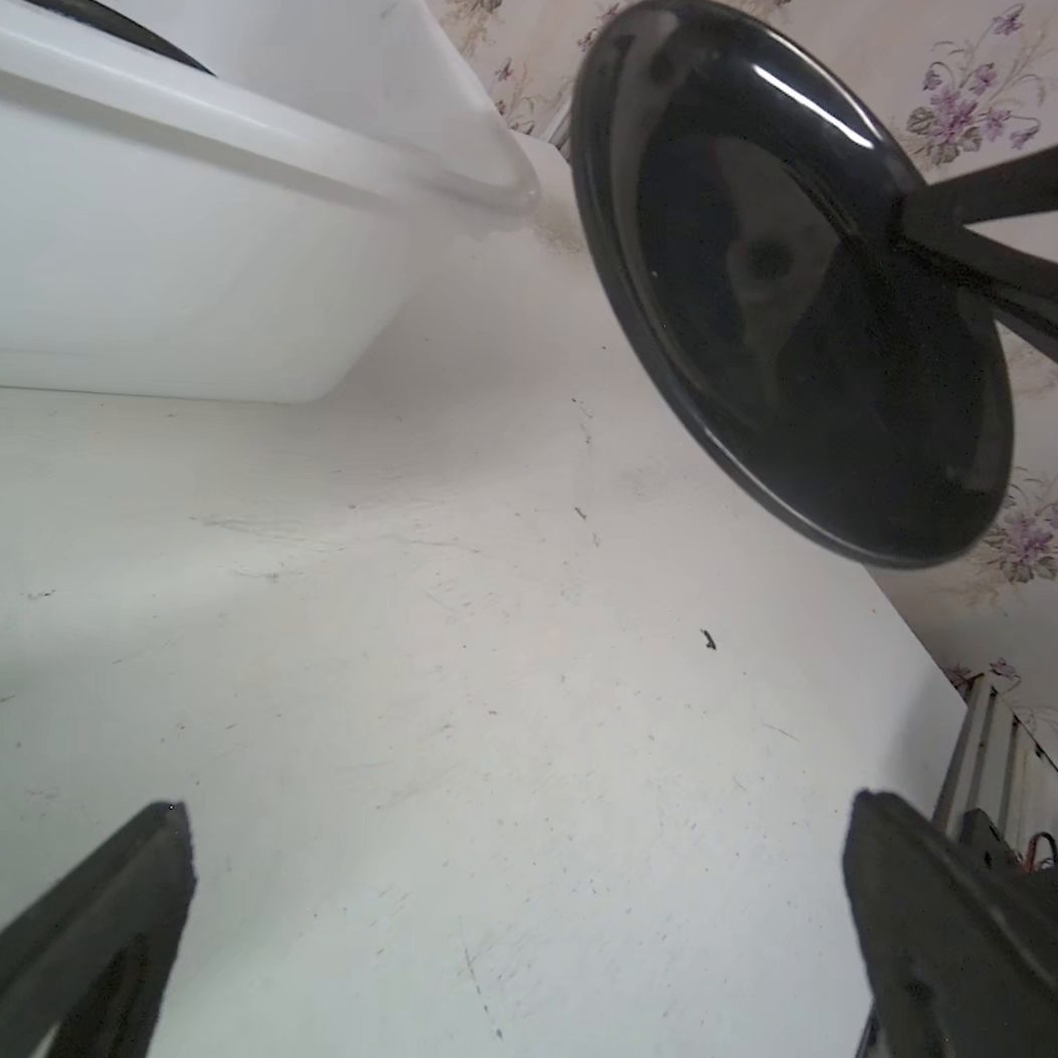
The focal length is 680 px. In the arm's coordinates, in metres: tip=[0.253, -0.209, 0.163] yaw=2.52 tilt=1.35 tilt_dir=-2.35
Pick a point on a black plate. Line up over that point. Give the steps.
Black plate: at (843, 311)
Spot straight below the gripper: (204, 1025)
Offset right in the image ≈ 0.090 m
Offset up in the image ≈ 0.147 m
Image right, in the arm's axes = (cos(yaw), sin(yaw)) = (cos(2.52), sin(2.52)) = (-0.813, 0.582)
Image up, in the arm's axes = (-sin(yaw), cos(yaw)) = (-0.582, -0.813)
Move = offset right × image right + offset up × image up = 0.090 × (-0.813, 0.582) + 0.147 × (-0.582, -0.813) = (-0.159, -0.067) m
New position = tip + move = (0.253, -0.209) + (-0.159, -0.067) = (0.094, -0.276) m
Length of the move = √((-0.159)² + (-0.067)²) = 0.173 m
Already lined up (within 0.02 m)? 0.173 ≥ 0.02, so no
